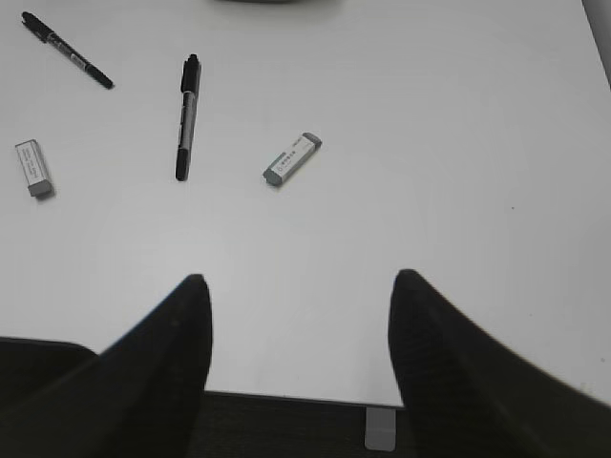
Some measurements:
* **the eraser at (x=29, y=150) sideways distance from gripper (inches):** 8.7 to the left
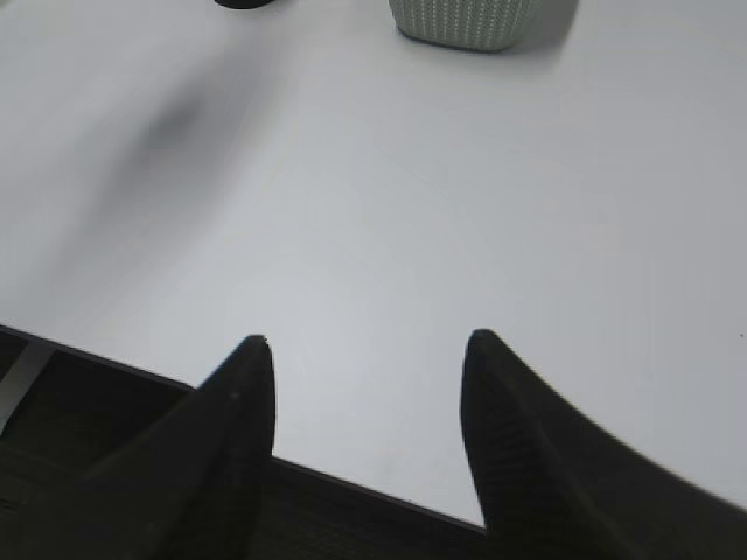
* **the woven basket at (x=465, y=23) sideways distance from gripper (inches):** 3.5 to the right
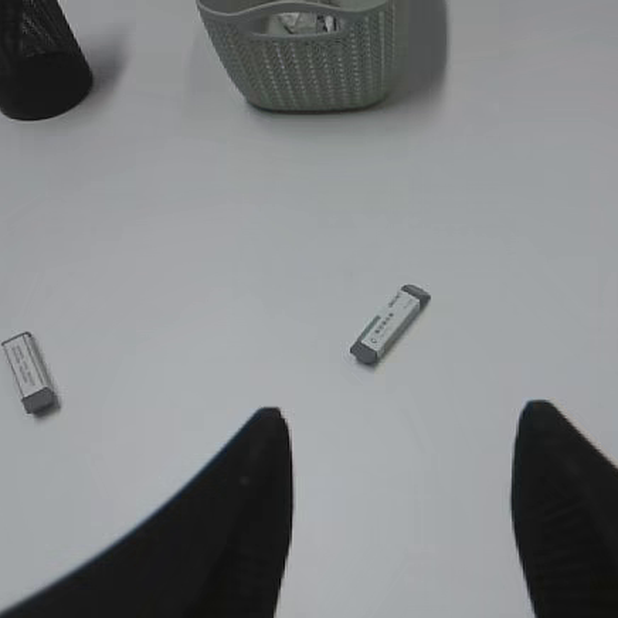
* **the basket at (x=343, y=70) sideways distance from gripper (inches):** 1.4 to the left
